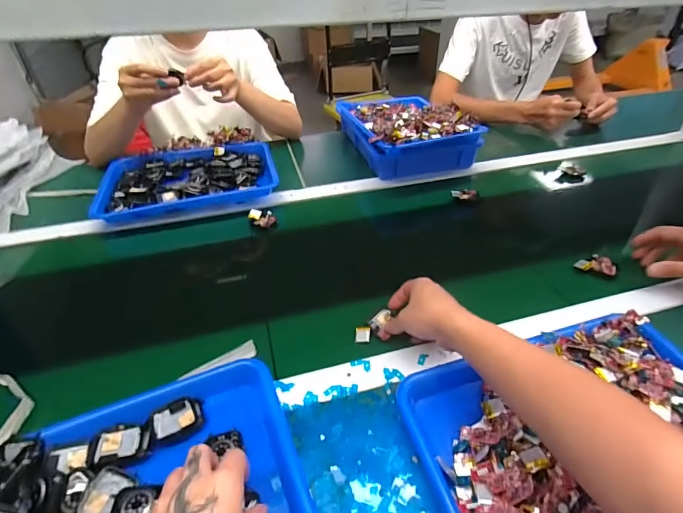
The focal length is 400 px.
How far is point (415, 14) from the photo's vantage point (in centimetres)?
26.9

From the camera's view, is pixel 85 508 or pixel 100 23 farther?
pixel 85 508

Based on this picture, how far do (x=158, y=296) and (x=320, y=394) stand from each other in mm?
1383

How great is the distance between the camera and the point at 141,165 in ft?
2.77

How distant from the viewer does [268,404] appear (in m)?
0.43

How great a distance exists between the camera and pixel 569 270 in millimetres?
594

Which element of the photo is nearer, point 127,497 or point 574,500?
point 574,500

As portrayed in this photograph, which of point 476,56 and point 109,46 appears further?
point 476,56

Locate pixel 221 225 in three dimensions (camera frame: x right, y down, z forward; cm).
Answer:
(-25.6, -6.8, 86.4)

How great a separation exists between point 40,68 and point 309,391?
106.67 inches

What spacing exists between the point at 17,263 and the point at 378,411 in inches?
29.98

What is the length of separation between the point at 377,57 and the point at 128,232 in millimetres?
2162

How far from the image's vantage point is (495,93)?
3.773ft

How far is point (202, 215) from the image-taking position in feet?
2.50

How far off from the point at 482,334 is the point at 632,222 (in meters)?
1.02

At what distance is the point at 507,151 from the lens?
89.9cm

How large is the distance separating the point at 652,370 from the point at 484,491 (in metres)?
0.23

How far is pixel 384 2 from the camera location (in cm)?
26.0

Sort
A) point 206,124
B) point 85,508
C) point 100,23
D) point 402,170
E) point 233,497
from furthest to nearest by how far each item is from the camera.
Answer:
point 206,124, point 402,170, point 85,508, point 233,497, point 100,23

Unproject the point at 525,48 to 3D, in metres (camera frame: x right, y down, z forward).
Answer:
(0.507, -0.572, 1.051)

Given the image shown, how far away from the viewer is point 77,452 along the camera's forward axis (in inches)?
15.79

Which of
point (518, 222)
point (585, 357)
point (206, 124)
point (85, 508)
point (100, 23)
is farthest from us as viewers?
point (518, 222)

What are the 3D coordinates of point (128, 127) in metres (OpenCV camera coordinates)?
(-0.415, -0.253, 0.790)
